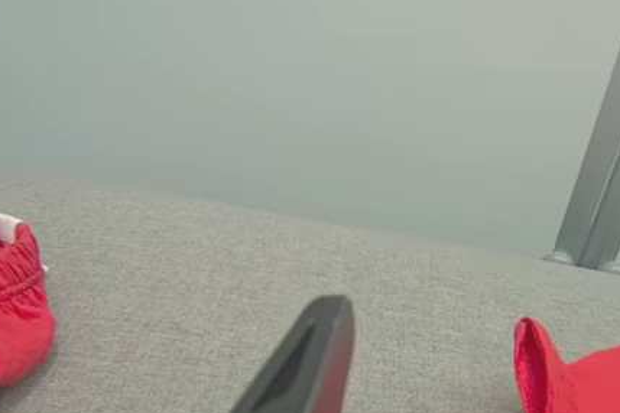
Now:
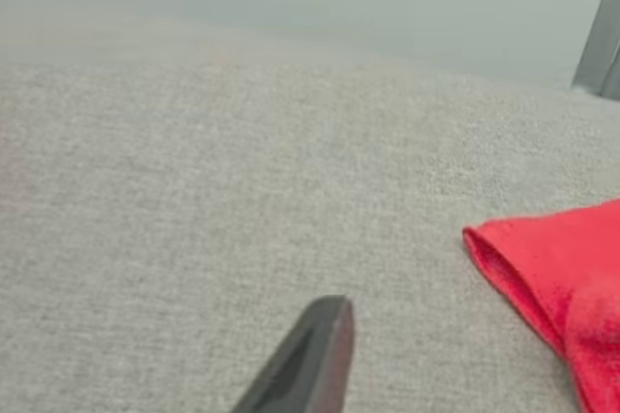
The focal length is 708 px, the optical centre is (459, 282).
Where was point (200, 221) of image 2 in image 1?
[233, 375]
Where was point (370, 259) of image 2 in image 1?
[372, 407]
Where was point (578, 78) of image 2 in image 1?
[554, 254]
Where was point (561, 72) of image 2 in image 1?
[543, 239]
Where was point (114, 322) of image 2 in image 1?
out of view
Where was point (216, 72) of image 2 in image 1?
[246, 250]
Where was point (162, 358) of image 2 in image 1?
out of view
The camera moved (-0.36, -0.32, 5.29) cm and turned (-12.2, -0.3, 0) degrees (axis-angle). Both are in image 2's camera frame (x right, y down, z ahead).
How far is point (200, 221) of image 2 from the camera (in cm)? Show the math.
Match in image 1: (233, 375)
Lens distortion: small
Corrected for the turn = (233, 375) rotated by (12.2, 0.3, 0) degrees = (238, 224)
Disparity in x = 238 - 200 = 38 px
Pixels from centre = 238 - 459 = -221 px
Depth = (focal length × move right - pixels from centre × move ahead) / disparity = (708 × (-0.36) - (-221) × 5.29) / 38 = (-254.88 - (-1169.09)) / 38 = 914.21 / 38 = 24.1 cm
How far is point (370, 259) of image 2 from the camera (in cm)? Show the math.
Match in image 1: (372, 407)
Lens distortion: small
Corrected for the turn = (372, 407) rotated by (12.2, 0.3, 0) degrees = (377, 255)
Disparity in x = 377 - 370 = 7 px, too small to triangulate
Estimated depth ≈ 24.0 cm
